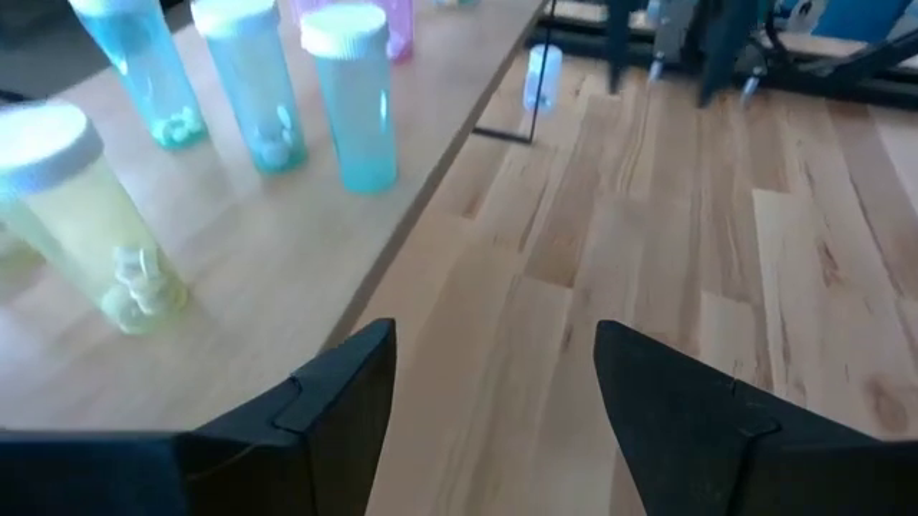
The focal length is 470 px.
I need to line up with the white cap at (49, 135). How far sideways (cm)? Leave out the unit. Use signs: + is right.
-9.9
how much further forward from the jaw tips to the white cap at (49, 135)
Give it in cm. Leave out the unit.
0.5
how much left or right till im lined up with the pink bottle at (399, 50)
Give it in cm. Leave out the unit. Positive means right.
-4.5
